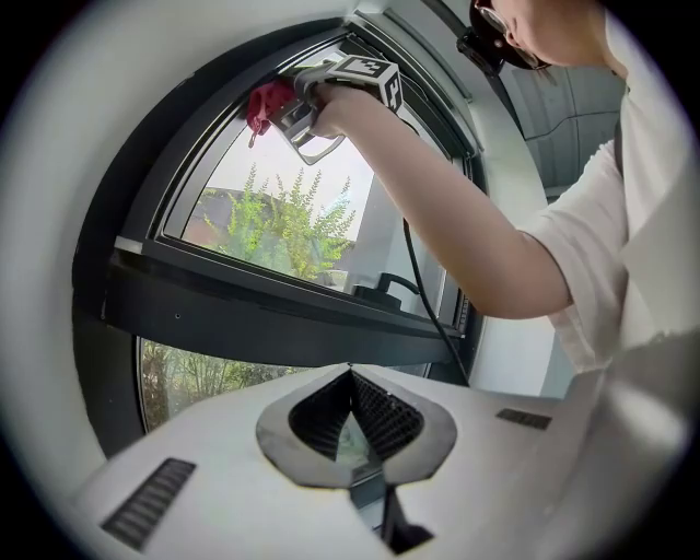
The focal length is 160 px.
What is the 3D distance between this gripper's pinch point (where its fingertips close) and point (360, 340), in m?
0.122

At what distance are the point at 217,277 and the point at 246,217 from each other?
0.477 ft

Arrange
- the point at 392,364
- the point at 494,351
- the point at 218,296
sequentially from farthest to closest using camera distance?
the point at 494,351, the point at 392,364, the point at 218,296

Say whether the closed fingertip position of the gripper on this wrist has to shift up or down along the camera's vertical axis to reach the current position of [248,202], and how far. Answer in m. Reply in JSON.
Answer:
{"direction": "up", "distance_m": 0.177}

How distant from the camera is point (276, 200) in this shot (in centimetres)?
24.8

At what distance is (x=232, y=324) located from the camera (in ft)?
0.459

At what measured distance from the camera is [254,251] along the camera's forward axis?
0.760 feet

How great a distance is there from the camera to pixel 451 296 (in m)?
0.475

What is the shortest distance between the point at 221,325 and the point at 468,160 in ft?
3.062

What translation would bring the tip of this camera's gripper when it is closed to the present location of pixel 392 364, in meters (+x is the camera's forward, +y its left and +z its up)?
(0.162, -0.071, -0.095)

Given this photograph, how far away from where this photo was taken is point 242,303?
0.144 m

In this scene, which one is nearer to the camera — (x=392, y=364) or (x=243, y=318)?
(x=243, y=318)

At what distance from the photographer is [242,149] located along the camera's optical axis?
196 mm

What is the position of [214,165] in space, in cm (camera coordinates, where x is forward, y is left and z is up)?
(16.2, 18.3, 16.1)

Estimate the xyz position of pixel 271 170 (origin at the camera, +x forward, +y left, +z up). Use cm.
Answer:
(23.4, 13.0, 19.1)

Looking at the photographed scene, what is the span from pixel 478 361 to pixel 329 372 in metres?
0.552

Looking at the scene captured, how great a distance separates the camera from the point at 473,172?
0.505m

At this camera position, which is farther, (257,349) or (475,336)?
(475,336)

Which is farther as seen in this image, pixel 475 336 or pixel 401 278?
pixel 475 336

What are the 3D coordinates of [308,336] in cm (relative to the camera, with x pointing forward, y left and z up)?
(18.5, 4.6, -6.4)

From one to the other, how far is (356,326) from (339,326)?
0.086ft

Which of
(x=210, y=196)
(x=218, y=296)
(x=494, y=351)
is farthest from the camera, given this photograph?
(x=494, y=351)

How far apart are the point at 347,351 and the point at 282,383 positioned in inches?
5.86

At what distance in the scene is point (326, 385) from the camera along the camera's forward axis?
7.9cm

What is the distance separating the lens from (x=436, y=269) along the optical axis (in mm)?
540

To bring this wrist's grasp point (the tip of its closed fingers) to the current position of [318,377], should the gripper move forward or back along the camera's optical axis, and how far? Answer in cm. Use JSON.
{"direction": "back", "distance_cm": 2.3}

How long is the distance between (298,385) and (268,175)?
300 millimetres
